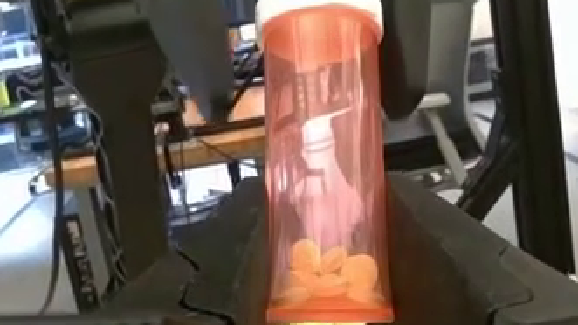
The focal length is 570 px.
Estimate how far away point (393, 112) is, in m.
0.12
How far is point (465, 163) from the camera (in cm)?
209.2
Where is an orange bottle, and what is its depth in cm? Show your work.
Position in the image: (318, 14)
Endpoints: (267, 152), (380, 149)
Size in the image = √((380 - 267)² + (152 - 149)²) = 113 px
True size ≈ 2.1 cm
Distance from the camera = focal length · true size / size in the image = 570 · 2.1 / 113 = 10.6 cm
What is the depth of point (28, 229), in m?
3.60
